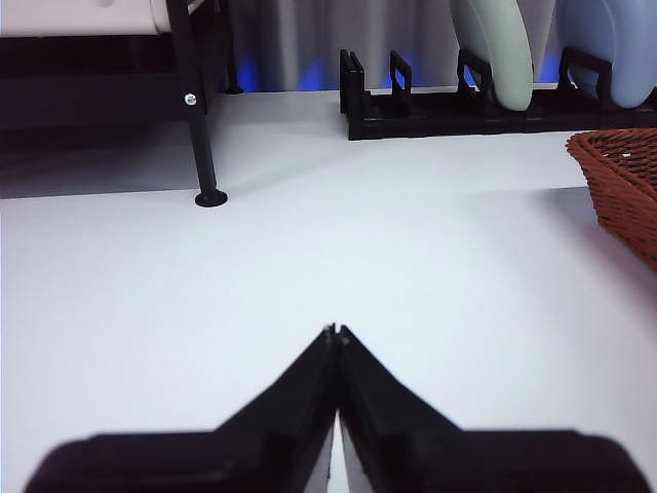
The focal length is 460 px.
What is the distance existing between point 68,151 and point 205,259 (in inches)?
11.36

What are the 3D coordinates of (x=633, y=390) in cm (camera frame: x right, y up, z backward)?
(15.6, -7.5, -24.5)

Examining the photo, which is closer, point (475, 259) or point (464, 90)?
point (475, 259)

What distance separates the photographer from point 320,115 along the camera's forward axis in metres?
0.63

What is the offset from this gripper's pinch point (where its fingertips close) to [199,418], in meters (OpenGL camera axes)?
(-0.068, -0.059, -0.102)

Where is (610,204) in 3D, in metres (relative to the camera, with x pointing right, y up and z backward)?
(0.204, 0.032, -0.349)

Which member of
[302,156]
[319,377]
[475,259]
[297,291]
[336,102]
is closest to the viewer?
[319,377]

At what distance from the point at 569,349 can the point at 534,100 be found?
436 millimetres

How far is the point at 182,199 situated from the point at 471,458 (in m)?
0.41

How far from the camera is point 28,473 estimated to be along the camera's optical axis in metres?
0.21

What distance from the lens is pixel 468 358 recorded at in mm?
265

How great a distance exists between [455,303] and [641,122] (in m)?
0.44

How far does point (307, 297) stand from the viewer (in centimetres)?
31.1

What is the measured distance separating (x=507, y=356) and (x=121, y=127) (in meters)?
0.53

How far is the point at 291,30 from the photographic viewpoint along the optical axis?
690 mm

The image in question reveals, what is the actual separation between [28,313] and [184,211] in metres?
0.15

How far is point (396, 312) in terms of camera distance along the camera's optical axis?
0.979 feet

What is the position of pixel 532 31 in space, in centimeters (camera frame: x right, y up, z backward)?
(30.2, 33.3, -72.2)

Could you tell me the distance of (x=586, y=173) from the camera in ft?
1.16

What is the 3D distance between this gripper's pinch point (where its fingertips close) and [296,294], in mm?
183

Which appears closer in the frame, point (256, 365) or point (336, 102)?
point (256, 365)

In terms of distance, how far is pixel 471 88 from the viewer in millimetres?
606

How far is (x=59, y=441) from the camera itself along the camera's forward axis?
224mm

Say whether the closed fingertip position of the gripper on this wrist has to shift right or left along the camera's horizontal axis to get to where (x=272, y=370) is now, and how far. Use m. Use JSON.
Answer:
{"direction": "left", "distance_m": 0.035}

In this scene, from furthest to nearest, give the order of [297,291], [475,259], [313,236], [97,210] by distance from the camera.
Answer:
[97,210], [313,236], [475,259], [297,291]

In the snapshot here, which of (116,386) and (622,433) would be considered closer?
(622,433)

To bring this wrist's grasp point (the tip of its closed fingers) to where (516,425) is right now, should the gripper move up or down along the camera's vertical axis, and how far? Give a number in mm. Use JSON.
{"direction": "down", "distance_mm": 61}
